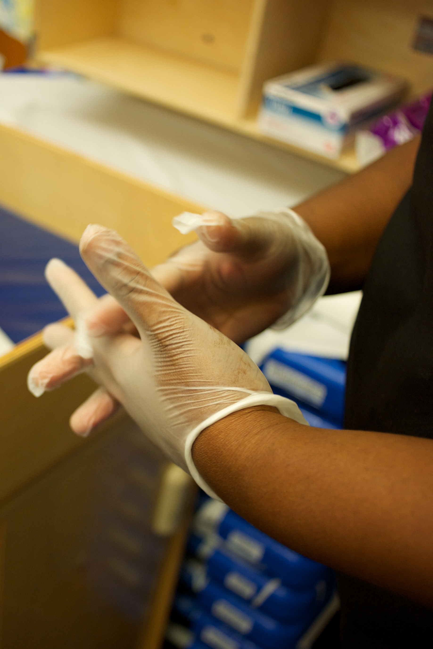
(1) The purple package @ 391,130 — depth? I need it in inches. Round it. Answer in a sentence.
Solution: The estimated depth of the purple package @ 391,130 from the camera is 39 in.
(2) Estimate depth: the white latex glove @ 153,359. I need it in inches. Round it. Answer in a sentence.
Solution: The z-distance from the camera to the white latex glove @ 153,359 is 22 in.
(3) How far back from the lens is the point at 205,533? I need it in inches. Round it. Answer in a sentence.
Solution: In this image, the depth of the point at 205,533 is roughly 41 in.
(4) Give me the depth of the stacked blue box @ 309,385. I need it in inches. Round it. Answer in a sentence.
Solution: The depth at the stacked blue box @ 309,385 is 36 in.
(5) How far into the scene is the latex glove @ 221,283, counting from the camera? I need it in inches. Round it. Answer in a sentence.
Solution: The estimated depth of the latex glove @ 221,283 from the camera is 26 in.
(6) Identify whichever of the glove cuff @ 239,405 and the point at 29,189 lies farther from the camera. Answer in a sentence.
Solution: Between the point at 29,189 and the glove cuff @ 239,405, the one that lies farther from the camera is the point at 29,189.
